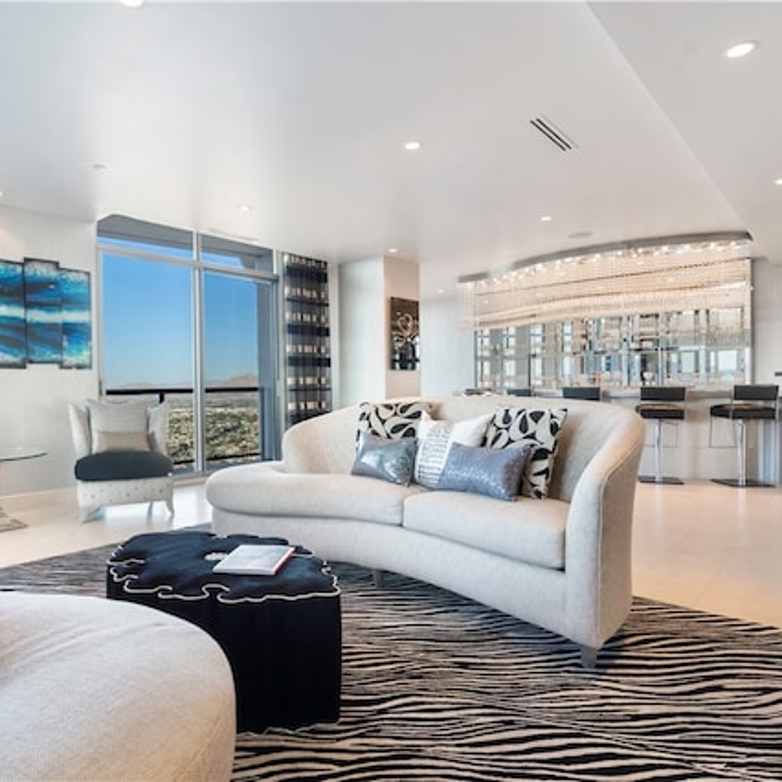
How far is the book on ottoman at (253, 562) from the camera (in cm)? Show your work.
Edge pixels: (213, 570), (294, 548)
Actual size ≈ 29.8 cm
Apparent size = √((294 − 213)² + (570 − 548)²) = 84 px
Focal length ≈ 580 px
Distance from the camera = focal length × actual size / apparent size = 580 × 29.8 / 84 = 205.8 cm
